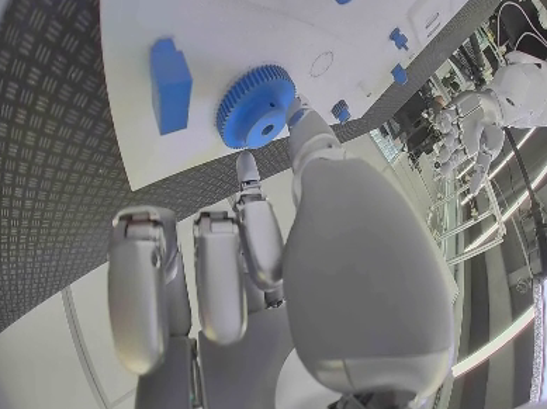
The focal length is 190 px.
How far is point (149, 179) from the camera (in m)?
0.103
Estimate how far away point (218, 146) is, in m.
0.136
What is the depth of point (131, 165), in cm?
8.2
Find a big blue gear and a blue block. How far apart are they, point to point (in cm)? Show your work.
Big blue gear: pixel (252, 113), depth ≈ 11.1 cm
Blue block: pixel (172, 80), depth ≈ 5.0 cm
Offset across the image ≈ 1.7 cm
Depth offset = 11.1 − 5.0 = 6.1 cm
Straight-line distance = √(offset across the image² + depth offset²) = √(1.7² + 6.1²) = 6.3 cm
